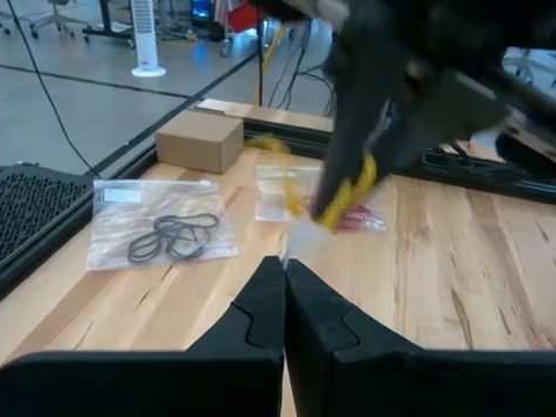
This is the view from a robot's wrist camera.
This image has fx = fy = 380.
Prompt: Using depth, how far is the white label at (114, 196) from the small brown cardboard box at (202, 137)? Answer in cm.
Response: ~15.6 cm.

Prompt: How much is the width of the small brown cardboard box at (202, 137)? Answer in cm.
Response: ~13.1 cm.

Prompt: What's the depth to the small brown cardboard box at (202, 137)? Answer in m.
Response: ~0.550 m.

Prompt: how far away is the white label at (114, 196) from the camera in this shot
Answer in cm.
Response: ~47.3 cm.

